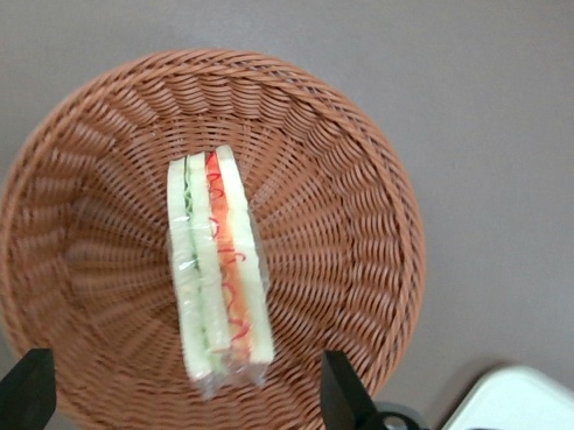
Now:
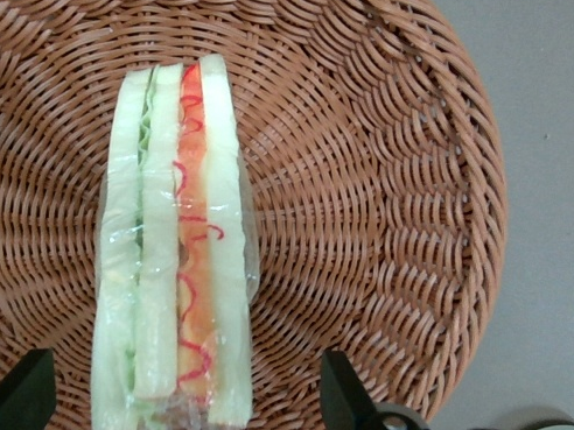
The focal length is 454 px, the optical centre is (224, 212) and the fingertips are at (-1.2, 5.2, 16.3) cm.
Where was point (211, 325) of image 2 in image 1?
[245, 308]
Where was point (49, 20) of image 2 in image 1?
[115, 134]
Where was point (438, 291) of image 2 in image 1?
[389, 278]
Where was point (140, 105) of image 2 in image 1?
[182, 183]
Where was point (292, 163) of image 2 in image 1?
[282, 206]
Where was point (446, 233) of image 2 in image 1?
[388, 241]
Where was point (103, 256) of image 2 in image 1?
[177, 279]
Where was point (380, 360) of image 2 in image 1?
[361, 331]
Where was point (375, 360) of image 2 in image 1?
[357, 332]
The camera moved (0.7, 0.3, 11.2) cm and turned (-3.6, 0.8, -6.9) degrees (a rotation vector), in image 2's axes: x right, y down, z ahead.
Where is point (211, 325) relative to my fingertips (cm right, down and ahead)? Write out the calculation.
Match in image 1: (245, 308)
Lens distortion: small
With the camera's turn undone = (245, 308) rotated by (3.6, -0.8, 6.9) degrees = (229, 280)
Parallax in y = 280 − 325 = -45 px
Pixels from centre = 280 − 212 = 68 px
Depth = (focal length × move down − pixels from centre × move ahead) / parallax = (454 × 0.3 − 68 × 11.2) / (-45) = (136.2 − 761.6) / (-45) = -625.4 / (-45) = 13.9 cm
Right of the camera = (x − centre x) × depth / focal length = (211 − 224) × 13.9 / 454 = -0.4 cm
Down from the camera = (y − centre y) × depth / focal length = (325 − 212) × 13.9 / 454 = 3.5 cm
Offset = (right, down, depth) − fingertips = (-0.4, 3.5, 13.9) − (-1.2, 5.2, 16.3) = (0.8, -1.7, -2.4) cm
If I closed now, would that point be between the fingertips? no
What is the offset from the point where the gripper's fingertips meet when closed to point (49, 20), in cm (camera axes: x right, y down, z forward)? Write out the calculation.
Match in image 1: (115, 134)
Lens distortion: small
With the camera's turn undone = (115, 134) rotated by (3.6, -0.8, 6.9) degrees = (119, 91)
Parallax in y = 91 − 20 = 71 px
Pixels from centre = 91 − 212 = -121 px
Depth = (focal length × move down − pixels from centre × move ahead) / parallax = (454 × 0.3 − (-121) × 11.2) / 71 = (136.2 − (-1355.2)) / 71 = 1491.4 / 71 = 21.0 cm
Right of the camera = (x − centre x) × depth / focal length = (49 − 224) × 21.0 / 454 = -8.1 cm
Down from the camera = (y − centre y) × depth / focal length = (20 − 212) × 21.0 / 454 = -8.9 cm
Offset = (right, down, depth) − fingertips = (-8.1, -8.9, 21.0) − (-1.2, 5.2, 16.3) = (-6.9, -14.1, 4.7) cm
If I closed now, would that point be between the fingertips? no
